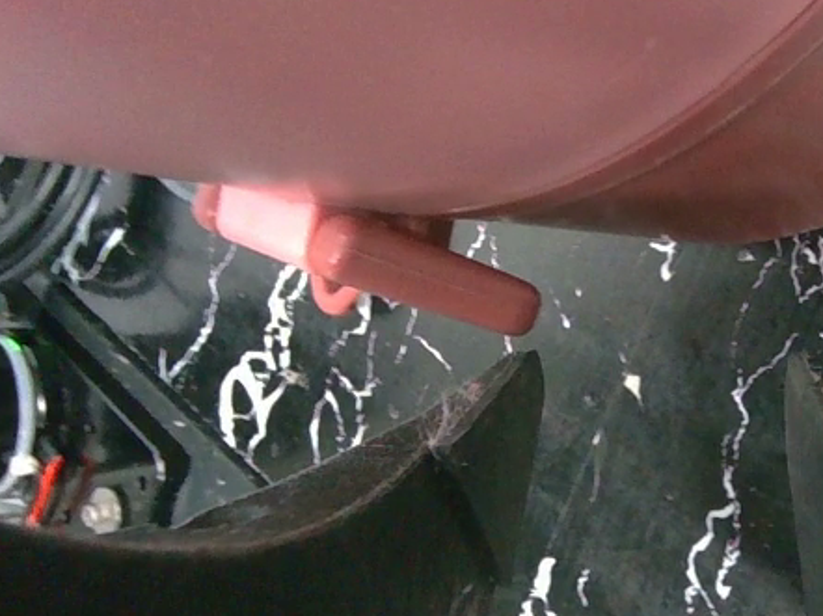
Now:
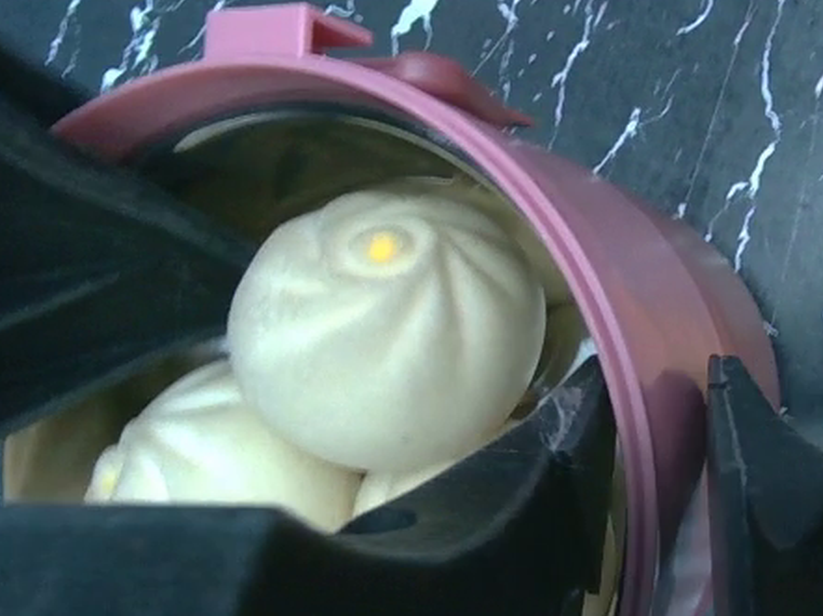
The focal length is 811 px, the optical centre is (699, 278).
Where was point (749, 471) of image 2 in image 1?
on the gripper
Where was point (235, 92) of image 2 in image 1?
out of view
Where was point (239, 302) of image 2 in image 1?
out of view
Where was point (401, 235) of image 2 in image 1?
out of view
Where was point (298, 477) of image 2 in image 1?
out of view
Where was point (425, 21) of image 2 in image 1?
out of view
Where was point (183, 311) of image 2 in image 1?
moved
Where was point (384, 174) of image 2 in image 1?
out of view
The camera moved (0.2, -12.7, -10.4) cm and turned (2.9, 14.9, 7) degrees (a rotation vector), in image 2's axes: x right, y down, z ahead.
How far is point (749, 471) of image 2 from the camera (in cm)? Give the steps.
Same point in image 1: it moves with the camera, so can't triangulate
Depth by eye ≈ 8.9 cm
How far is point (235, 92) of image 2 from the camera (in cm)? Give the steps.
Same point in image 1: out of view, so can't triangulate
Depth by eye ≈ 14.1 cm
